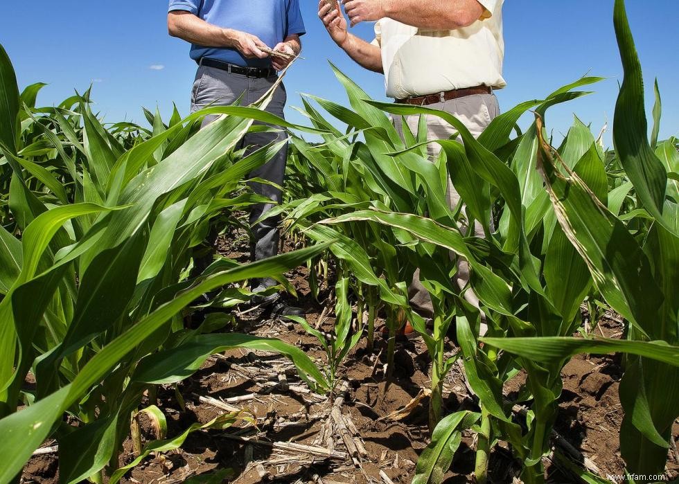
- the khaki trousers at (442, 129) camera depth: 270.6 cm
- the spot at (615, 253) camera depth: 129.7 cm
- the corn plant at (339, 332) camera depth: 190.7 cm
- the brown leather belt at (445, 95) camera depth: 259.9 cm
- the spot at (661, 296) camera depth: 128.9 cm
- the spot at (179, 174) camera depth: 132.5 cm
